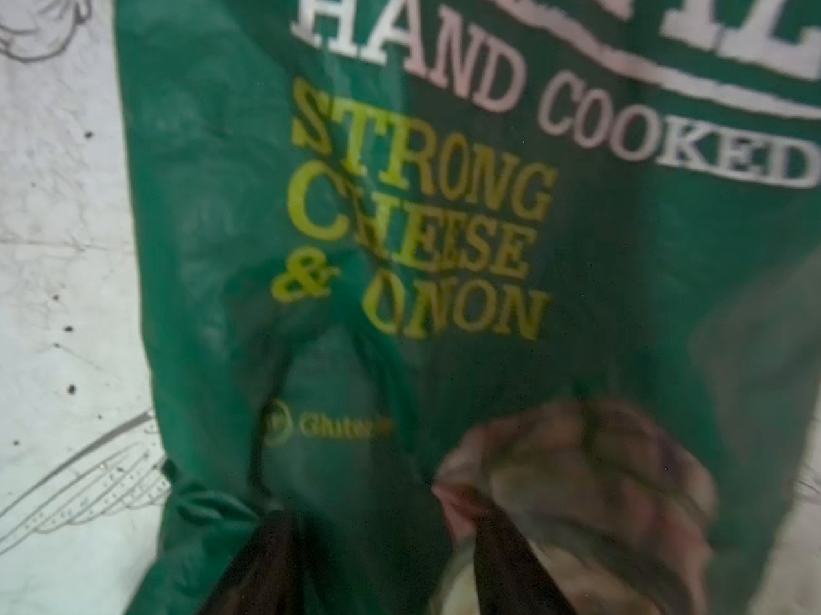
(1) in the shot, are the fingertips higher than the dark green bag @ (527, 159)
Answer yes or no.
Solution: no
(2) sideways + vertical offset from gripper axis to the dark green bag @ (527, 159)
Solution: right by 0.029 metres and up by 0.070 metres
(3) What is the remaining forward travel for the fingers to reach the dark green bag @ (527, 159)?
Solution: 0.032 metres
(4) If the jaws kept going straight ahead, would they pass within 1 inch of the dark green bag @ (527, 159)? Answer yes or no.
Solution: no
